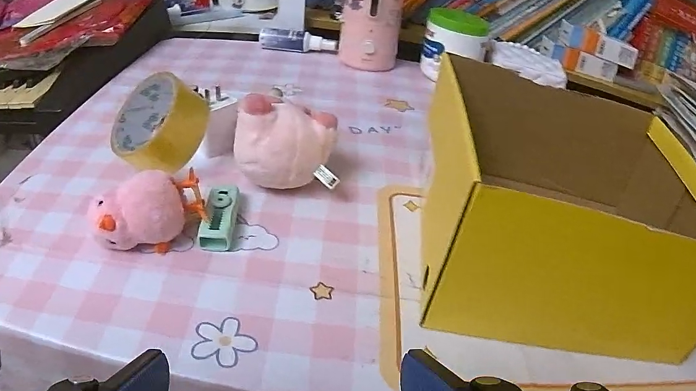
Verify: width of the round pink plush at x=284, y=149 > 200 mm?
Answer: No.
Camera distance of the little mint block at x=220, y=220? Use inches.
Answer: 13.4 in.
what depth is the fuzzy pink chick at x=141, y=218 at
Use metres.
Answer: 0.310 m.
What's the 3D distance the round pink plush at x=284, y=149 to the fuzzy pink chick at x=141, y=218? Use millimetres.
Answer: 119 mm.
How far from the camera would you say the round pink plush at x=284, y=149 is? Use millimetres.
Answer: 349 mm.
